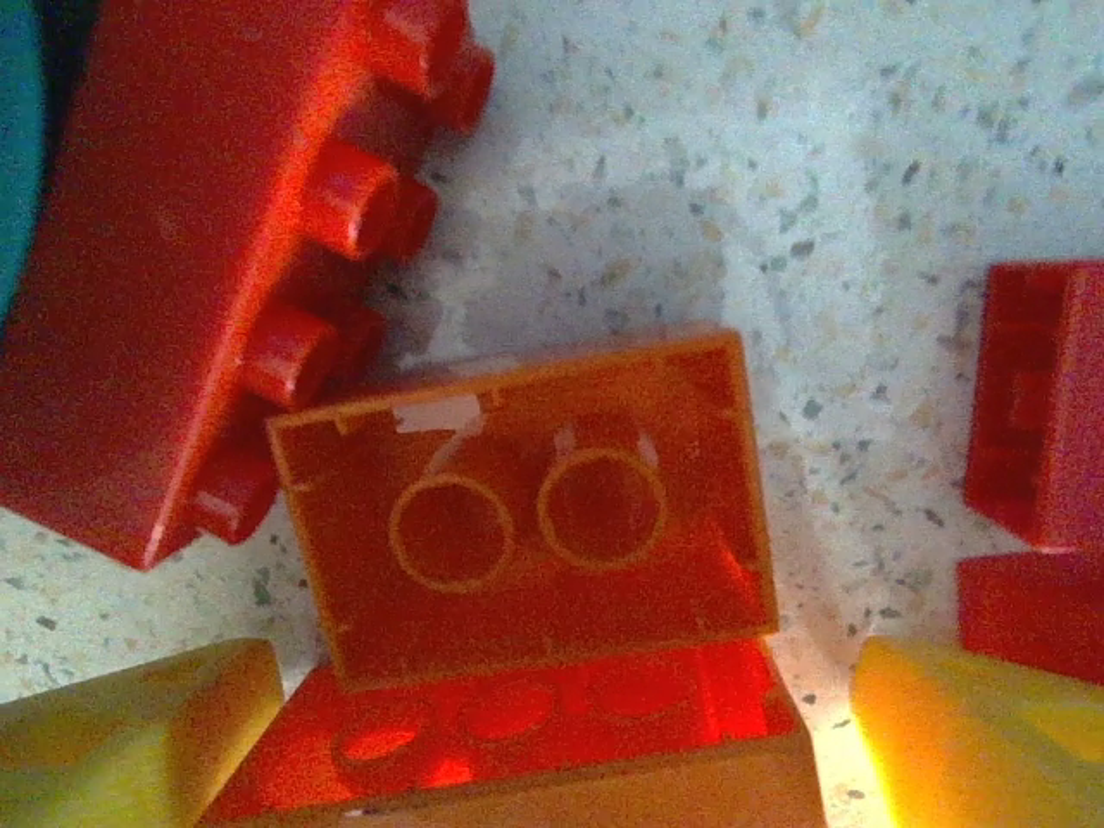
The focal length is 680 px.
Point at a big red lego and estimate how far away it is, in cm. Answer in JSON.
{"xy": [207, 259], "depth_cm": 5.7}
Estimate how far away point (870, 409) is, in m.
0.086
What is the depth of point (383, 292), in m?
0.087
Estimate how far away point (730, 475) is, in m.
0.072
